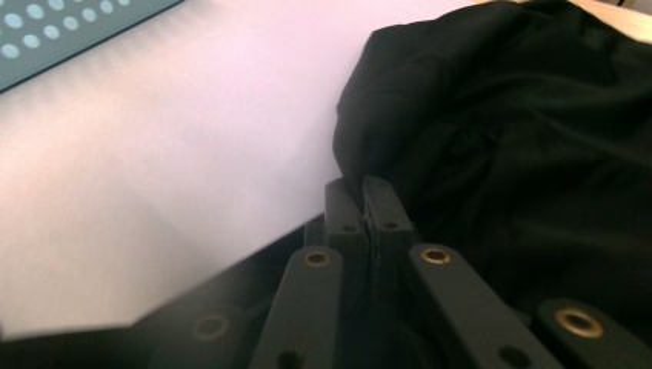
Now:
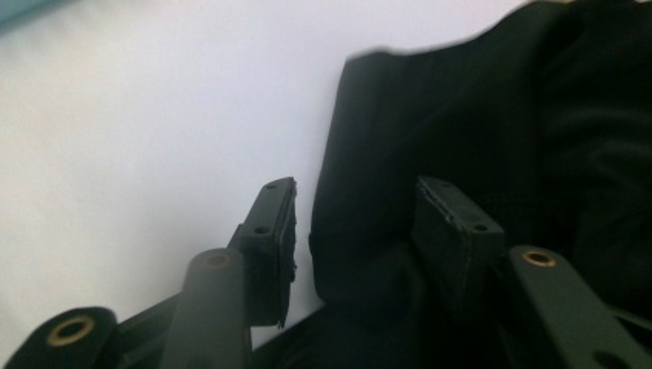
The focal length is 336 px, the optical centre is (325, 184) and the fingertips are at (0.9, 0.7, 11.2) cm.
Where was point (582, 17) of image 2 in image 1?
[530, 18]
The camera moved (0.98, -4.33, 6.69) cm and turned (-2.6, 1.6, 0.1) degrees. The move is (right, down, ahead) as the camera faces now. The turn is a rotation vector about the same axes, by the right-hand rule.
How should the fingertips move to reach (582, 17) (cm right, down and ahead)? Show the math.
In image 1: (530, 18)
Lens distortion: small
Corrected for the turn = (530, 18) rotated by (2.6, -1.6, -0.1) degrees = (522, 1)
Parallax in x = 522 - 582 = -60 px
Pixels from centre = 522 - 325 = 197 px
Depth = (focal length * move right - pixels from centre * move ahead) / parallax = (336 * 0.98 - 197 * 6.69) / (-60) = (329.28 - 1317.93) / (-60) = -988.65 / (-60) = 16.5 cm
Right of the camera: about 12.8 cm
Down from the camera: about -8.3 cm
From the fingertips = (right, down, depth) - fingertips = (12.8, -8.3, 16.5) - (0.9, 0.7, 11.2) = (11.9, -9.0, 5.3) cm
Between the fingers? no
